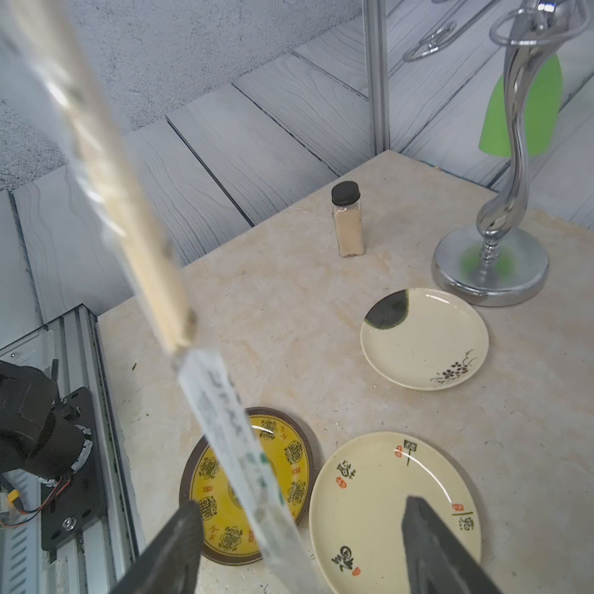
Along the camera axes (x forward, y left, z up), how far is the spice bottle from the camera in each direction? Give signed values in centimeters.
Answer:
(49.0, -6.0, 16.8)
